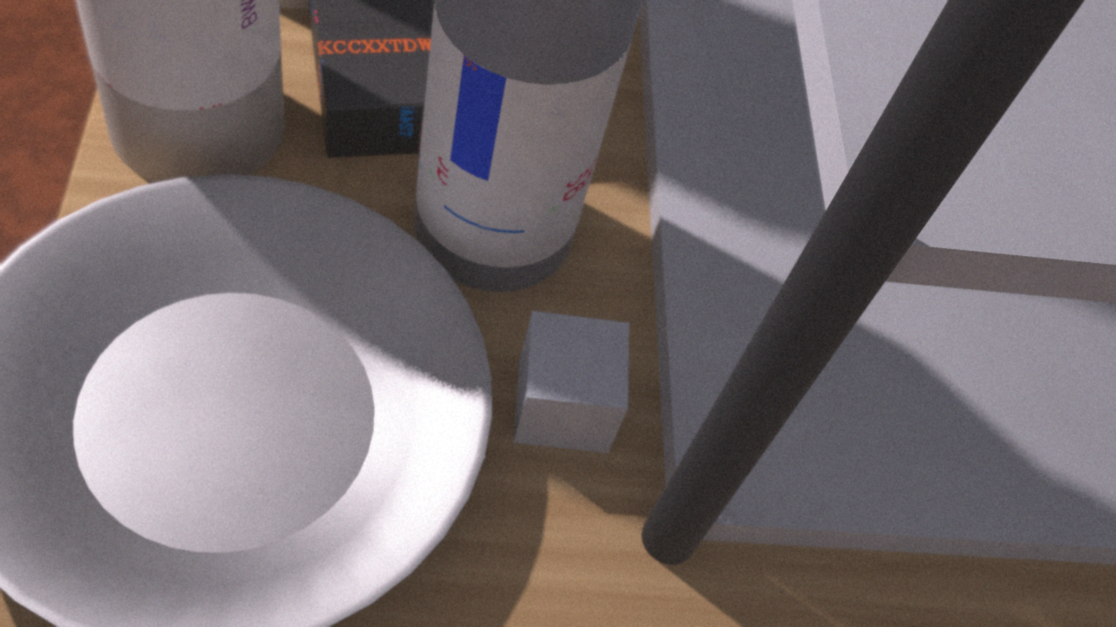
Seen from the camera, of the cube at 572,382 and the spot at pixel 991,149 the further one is the cube at 572,382.
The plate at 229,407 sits 35 cm from the camera.
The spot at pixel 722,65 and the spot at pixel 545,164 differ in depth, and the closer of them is the spot at pixel 545,164.
